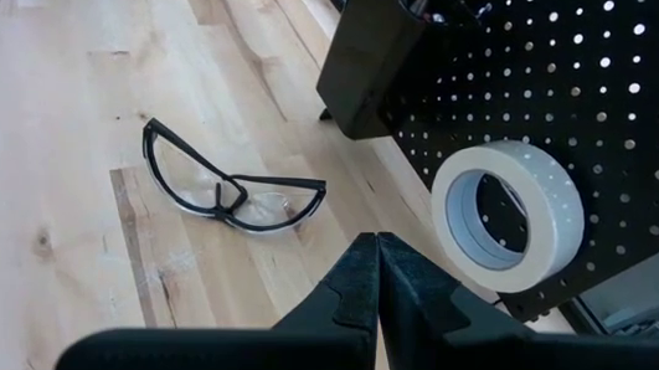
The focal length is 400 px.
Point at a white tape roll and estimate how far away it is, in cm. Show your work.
Location: (508, 272)
Edges: (473, 147), (540, 281)
Apparent size = sqrt((540 - 473)^2 + (281 - 147)^2) = 150 px
Actual size: about 10.8 cm
Depth = focal length * actual size / apparent size = 400 * 10.8 / 150 = 28.8 cm
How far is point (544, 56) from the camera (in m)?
0.29
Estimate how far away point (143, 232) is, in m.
0.31
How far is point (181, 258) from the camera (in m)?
0.31
